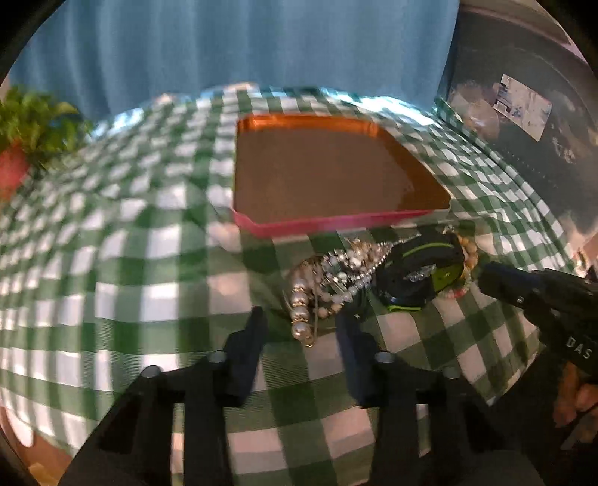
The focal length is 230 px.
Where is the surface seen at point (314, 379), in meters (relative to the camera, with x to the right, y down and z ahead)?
(0.010, 0.084, 0.137)

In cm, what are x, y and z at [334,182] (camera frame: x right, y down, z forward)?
(4.1, -8.4, 26.2)

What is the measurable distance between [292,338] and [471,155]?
1.822 ft

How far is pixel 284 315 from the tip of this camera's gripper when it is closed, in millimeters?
35

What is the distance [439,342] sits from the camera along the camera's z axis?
0.510 feet

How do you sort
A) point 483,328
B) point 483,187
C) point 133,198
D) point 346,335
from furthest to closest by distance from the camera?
point 483,187, point 133,198, point 483,328, point 346,335

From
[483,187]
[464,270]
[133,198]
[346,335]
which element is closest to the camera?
[346,335]

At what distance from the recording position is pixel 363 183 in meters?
0.266

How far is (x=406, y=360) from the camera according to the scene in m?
0.147

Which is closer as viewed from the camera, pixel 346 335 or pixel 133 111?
pixel 346 335

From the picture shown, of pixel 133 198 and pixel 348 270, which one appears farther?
pixel 133 198

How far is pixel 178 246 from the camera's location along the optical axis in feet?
0.605

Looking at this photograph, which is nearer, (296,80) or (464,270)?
(464,270)

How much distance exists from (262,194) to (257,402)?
19.5 cm

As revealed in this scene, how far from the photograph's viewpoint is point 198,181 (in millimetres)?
234

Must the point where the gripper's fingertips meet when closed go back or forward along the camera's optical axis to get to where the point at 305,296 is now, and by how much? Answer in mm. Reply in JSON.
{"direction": "forward", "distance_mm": 32}

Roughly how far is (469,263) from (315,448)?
0.747 ft

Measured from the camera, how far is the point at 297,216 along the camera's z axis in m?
0.223

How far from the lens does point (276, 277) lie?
180mm

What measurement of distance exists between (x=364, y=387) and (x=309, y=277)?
11.4cm

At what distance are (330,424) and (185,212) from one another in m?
0.221

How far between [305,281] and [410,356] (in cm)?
10.2

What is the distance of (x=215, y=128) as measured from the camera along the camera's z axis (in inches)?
12.69

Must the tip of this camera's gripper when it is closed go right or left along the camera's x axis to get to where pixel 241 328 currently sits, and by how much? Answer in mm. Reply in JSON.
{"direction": "left", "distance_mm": 41}

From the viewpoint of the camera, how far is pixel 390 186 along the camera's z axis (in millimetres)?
271

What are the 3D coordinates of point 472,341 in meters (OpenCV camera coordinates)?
(0.158, 0.081, 0.155)

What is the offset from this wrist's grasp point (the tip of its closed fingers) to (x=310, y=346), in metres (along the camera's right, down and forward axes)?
(0.007, 0.030, 0.020)
